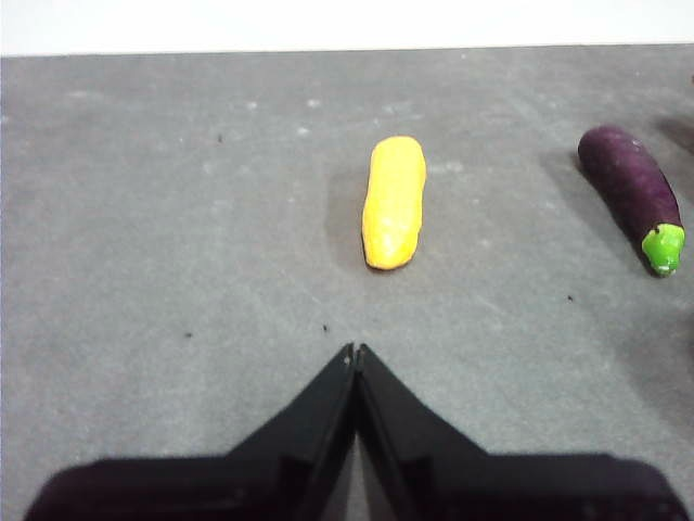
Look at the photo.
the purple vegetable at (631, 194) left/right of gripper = right
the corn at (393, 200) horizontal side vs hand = right
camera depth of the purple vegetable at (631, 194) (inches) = 13.5
